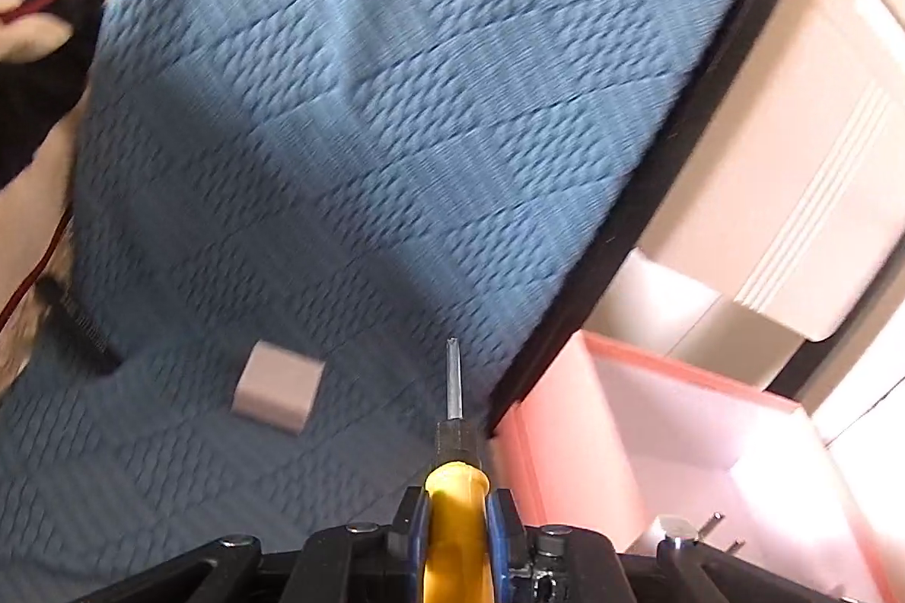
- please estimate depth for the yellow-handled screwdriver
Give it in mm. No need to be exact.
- approximately 119 millimeters
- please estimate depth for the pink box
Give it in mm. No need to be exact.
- approximately 546 millimeters
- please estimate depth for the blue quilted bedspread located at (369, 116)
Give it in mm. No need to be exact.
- approximately 319 millimeters
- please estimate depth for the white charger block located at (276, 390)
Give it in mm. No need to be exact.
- approximately 366 millimeters
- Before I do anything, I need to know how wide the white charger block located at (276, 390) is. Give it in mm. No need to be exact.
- approximately 53 millimeters
